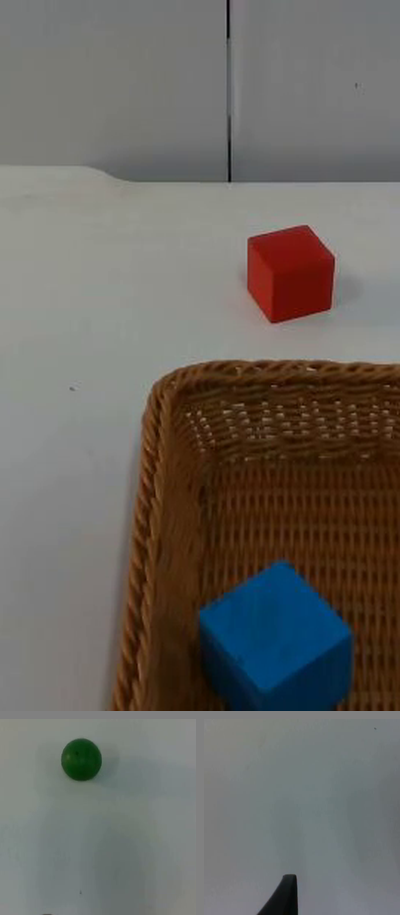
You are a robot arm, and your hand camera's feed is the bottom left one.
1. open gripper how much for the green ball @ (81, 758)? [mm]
About 43 millimetres
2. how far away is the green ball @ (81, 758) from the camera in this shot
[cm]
About 37 centimetres
